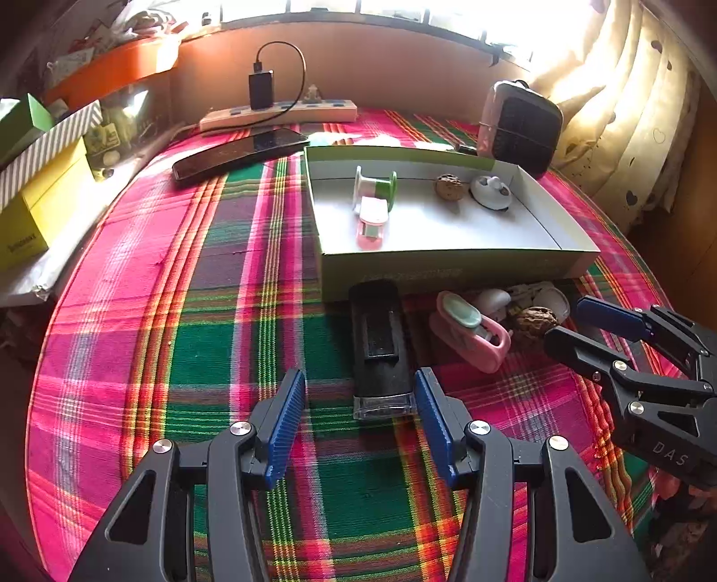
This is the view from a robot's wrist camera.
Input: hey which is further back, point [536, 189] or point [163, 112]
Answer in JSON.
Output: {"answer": "point [163, 112]"}
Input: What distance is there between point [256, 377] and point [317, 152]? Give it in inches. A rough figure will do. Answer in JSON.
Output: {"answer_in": 7}
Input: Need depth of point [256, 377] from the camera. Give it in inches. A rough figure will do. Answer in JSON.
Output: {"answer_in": 5}
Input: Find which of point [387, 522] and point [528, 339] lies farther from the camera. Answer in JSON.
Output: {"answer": "point [528, 339]"}
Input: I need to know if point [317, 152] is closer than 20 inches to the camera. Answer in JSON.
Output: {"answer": true}
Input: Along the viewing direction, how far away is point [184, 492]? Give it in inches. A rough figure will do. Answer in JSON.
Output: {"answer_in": 2}
